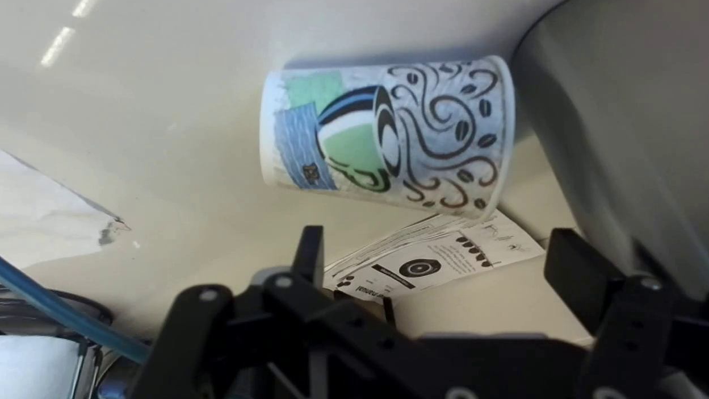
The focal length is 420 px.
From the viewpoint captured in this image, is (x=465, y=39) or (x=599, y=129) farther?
(x=465, y=39)

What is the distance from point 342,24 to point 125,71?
4.61 inches

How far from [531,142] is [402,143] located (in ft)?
0.492

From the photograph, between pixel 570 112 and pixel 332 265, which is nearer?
pixel 570 112

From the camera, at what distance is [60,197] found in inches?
11.89

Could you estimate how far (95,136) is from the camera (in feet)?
0.844

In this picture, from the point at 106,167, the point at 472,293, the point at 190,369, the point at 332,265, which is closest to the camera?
the point at 190,369

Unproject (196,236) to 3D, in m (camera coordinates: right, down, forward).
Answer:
(-0.139, 0.032, 0.366)

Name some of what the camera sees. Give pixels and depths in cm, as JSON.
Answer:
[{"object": "tapered white coffee cup", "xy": [382, 136], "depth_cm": 19.7}]

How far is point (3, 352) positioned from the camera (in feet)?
1.293

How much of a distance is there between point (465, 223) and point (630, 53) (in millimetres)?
214

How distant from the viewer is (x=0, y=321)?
0.405 metres

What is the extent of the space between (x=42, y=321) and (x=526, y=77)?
0.489 m

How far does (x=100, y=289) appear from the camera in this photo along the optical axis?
0.435 metres

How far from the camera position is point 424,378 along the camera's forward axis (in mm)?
73

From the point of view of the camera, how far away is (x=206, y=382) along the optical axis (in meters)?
0.083

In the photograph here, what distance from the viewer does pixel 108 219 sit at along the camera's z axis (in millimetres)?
327

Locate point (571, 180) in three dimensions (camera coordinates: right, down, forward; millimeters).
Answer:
(104, -9, 199)
